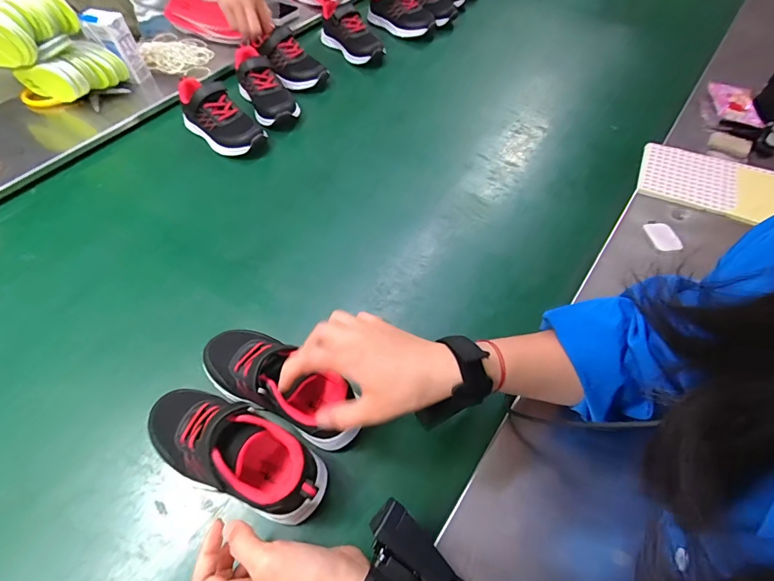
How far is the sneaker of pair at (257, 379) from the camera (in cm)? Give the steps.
Edge pixels: (205, 345), (359, 432)
Actual size parallel to the image plane ≈ 18.1 cm
Size in pixels = √((359 - 205)² + (432 - 345)²) = 177 px
Focal length ≈ 400 px
Depth = focal length × actual size / size in pixels = 400 × 18.1 / 177 = 40.9 cm
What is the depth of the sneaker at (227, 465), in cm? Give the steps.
Edge pixels: (149, 412), (326, 492)
Actual size parallel to the image plane ≈ 18.2 cm
Size in pixels = √((326 - 149)² + (492 - 412)²) = 194 px
Depth = focal length × actual size / size in pixels = 400 × 18.2 / 194 = 37.5 cm
